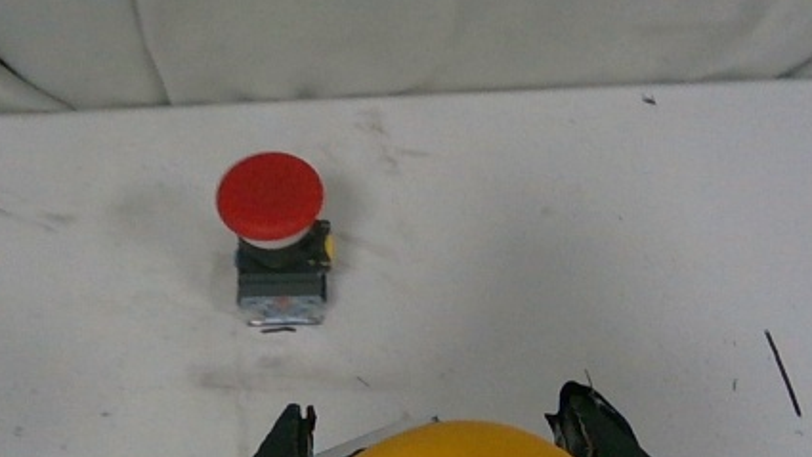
(1) Ignore everything else; how wide is the red-capped button (mm)? A rough figure will do. Write numbers in words.
Solution: Thirty-eight millimetres
